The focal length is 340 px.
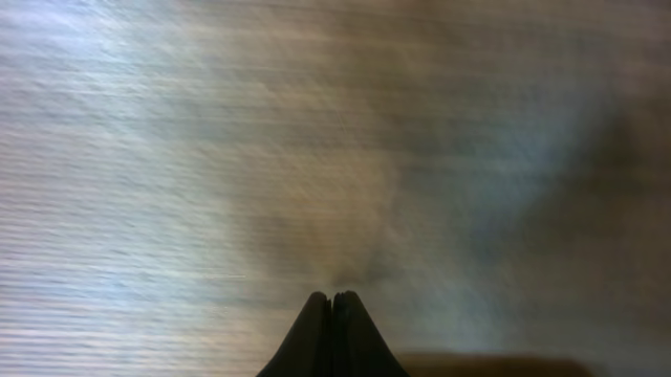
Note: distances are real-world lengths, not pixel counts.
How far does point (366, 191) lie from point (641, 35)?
87 millimetres

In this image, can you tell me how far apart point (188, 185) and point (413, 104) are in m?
0.066

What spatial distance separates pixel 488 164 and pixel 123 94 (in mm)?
101

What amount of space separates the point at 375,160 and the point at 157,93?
60 millimetres

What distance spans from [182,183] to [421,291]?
82mm

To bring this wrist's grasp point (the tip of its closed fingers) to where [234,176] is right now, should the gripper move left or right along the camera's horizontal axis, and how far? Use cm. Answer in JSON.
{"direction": "left", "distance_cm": 2.8}

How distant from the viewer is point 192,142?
91 mm

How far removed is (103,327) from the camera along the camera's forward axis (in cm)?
10.6

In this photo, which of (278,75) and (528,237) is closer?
(278,75)

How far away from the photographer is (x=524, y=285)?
116 millimetres

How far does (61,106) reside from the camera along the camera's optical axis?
85mm

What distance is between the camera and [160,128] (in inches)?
3.49

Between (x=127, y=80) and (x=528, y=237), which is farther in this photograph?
(x=528, y=237)

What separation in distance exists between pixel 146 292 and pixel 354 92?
0.086 metres

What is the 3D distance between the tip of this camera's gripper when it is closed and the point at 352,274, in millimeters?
16

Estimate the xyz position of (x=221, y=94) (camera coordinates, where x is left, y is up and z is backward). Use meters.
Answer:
(0.030, 0.024, -0.088)

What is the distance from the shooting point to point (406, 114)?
0.094 metres

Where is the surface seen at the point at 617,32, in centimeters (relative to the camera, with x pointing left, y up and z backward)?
(-7.7, 4.3, -9.3)

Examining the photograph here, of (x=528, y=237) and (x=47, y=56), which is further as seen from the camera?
(x=528, y=237)

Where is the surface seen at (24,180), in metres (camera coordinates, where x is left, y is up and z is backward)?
(0.083, 0.002, -0.089)

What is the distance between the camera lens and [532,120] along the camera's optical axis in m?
0.098

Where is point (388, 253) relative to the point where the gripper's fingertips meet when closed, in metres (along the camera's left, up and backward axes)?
(-0.017, 0.013, -0.012)

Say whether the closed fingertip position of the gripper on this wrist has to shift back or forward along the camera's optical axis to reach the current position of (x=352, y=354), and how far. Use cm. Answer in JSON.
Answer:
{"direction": "back", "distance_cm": 3.4}

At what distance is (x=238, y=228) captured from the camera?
0.100 meters

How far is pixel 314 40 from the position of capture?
8.6 cm
